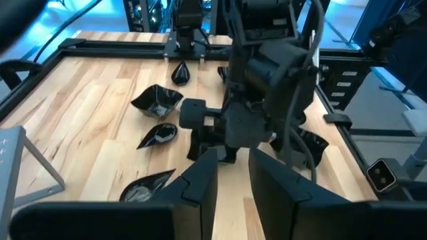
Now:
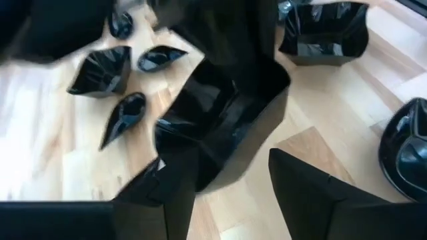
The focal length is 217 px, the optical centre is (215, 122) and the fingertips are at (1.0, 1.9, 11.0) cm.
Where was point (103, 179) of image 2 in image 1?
[126, 168]
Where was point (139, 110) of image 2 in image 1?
[169, 136]
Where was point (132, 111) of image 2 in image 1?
[163, 135]
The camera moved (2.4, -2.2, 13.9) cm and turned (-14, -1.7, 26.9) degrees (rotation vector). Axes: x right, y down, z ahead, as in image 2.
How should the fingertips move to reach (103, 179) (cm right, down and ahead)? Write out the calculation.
Same point in image 1: (126, 168)
Lens distortion: small
Without the rotation = (126, 168) rotated by (14, 1.7, -26.9) degrees = (154, 148)
Disparity in x = 154 - 103 = 51 px
Pixels from centre = 154 - 215 = -61 px
Depth = (focal length * move right - pixels from centre * move ahead) / disparity = (217 * 2.4 - (-61) * 13.9) / 51 = (520.8 - (-847.9)) / 51 = 1368.7 / 51 = 26.8 cm
Right of the camera: about -13.9 cm
Down from the camera: about 7.2 cm
From the fingertips = (right, down, depth) - fingertips = (-13.9, 7.2, 26.8) - (1.0, 1.9, 11.0) = (-14.9, 5.3, 15.8) cm
Would closing now pinch that exact spot? no
